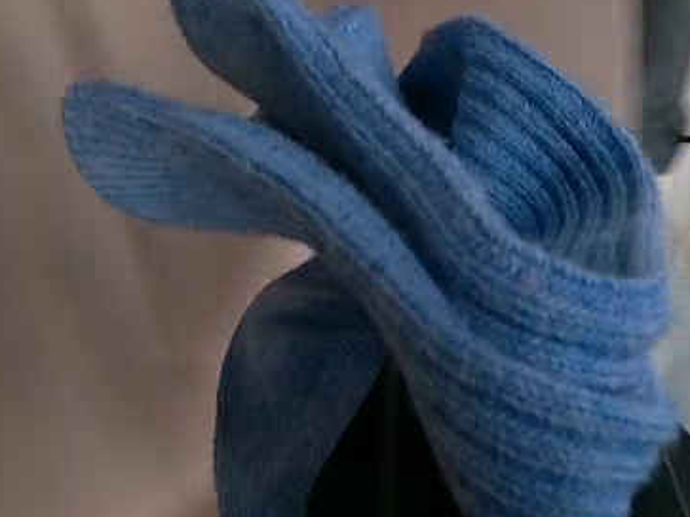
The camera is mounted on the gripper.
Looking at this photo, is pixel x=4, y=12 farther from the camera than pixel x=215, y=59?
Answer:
Yes
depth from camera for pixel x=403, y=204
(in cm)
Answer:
6.0 centimeters
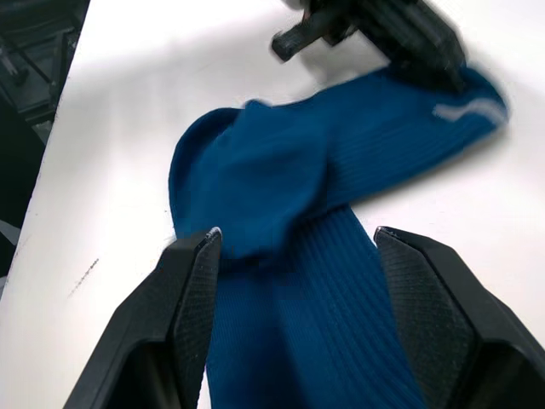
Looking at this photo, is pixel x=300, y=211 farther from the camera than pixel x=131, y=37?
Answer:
No
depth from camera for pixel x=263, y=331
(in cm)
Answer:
12.2 centimeters
